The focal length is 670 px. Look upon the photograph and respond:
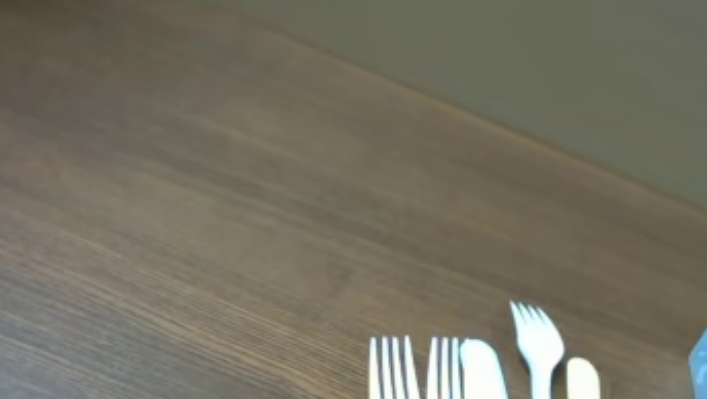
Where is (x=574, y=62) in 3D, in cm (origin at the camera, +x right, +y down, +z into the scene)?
(19.3, -12.0, 56.1)

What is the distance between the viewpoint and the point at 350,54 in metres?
0.633

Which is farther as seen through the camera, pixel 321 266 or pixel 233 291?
pixel 321 266

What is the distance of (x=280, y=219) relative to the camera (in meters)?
0.414

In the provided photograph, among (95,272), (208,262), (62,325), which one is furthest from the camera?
(208,262)

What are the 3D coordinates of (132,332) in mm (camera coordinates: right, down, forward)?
(-98, 60, 320)

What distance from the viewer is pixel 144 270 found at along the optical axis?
0.354 m

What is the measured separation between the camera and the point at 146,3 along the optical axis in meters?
0.621

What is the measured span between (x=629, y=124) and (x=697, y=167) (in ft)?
0.245

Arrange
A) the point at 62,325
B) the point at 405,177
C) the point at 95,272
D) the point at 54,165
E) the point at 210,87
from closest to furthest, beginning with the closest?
the point at 62,325, the point at 95,272, the point at 54,165, the point at 405,177, the point at 210,87

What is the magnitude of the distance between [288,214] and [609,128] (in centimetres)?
32.0

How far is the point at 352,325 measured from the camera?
0.355 meters

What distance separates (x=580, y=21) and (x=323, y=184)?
267 mm

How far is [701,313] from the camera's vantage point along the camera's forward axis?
44.3 cm

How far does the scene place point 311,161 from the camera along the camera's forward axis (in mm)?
478

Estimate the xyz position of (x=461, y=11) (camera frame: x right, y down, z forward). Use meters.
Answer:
(0.095, -0.164, 0.576)

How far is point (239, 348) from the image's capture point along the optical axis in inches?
12.83

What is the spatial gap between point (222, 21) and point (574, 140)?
0.339 metres

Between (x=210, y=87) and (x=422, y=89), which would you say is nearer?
(x=210, y=87)

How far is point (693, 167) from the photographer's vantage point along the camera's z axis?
0.565 meters

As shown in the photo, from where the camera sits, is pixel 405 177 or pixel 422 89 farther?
pixel 422 89

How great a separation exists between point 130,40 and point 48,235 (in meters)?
0.243

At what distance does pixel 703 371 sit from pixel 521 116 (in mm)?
297
